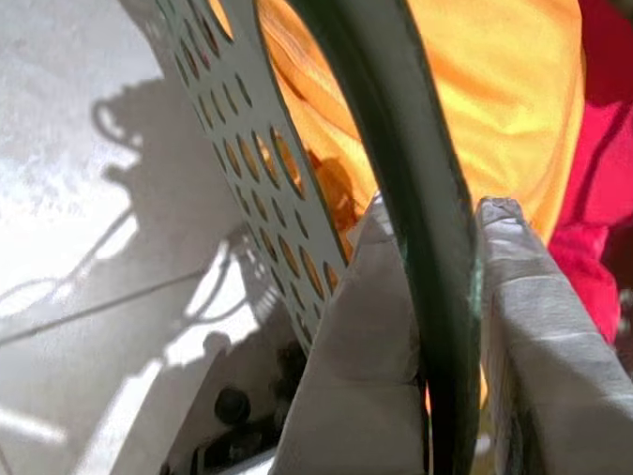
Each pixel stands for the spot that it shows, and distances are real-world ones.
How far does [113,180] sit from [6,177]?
0.088 m

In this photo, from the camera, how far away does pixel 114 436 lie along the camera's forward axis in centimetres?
61.1

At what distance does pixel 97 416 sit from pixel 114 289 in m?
0.122

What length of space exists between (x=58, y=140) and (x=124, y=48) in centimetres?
10.6

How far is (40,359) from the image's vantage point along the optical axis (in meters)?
0.591

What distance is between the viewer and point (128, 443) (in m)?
0.615

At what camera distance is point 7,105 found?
580 millimetres

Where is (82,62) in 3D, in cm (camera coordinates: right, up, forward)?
(-21.5, 16.3, 59.4)

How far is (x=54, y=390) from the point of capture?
0.595 m

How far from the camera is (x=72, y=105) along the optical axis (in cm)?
59.3

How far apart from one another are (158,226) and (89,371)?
0.495 ft

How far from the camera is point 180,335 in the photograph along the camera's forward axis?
620 millimetres

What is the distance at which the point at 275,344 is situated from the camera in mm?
642

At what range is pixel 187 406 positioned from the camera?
62.4 centimetres

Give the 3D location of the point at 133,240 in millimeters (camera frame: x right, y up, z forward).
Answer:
(-173, -3, 609)

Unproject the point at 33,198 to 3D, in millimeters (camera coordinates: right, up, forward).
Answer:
(-256, 36, 587)
